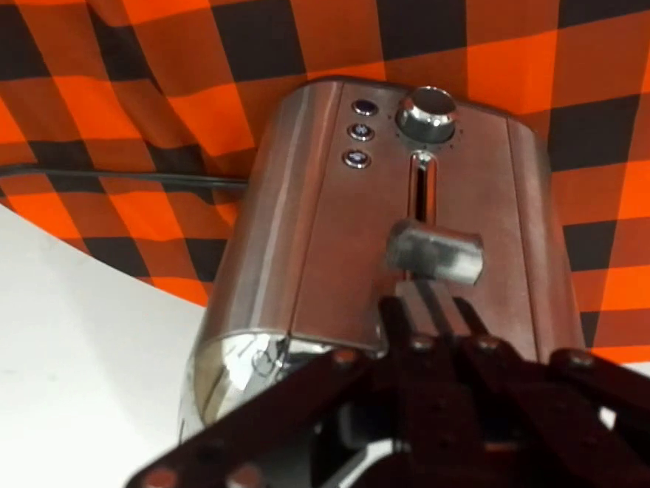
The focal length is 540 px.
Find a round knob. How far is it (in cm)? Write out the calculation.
Pixel: (427, 114)
Endpoints: (397, 113), (454, 117)
Apparent size = √((454 − 397)² + (117 − 113)²) = 57 px
Actual size ≈ 2.4 cm
Distance from the camera = focal length × actual size ÷ apparent size = 540 × 2.4 ÷ 57 = 22.7 cm
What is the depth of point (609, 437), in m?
0.092
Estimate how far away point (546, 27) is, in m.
0.240
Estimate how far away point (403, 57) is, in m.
0.260
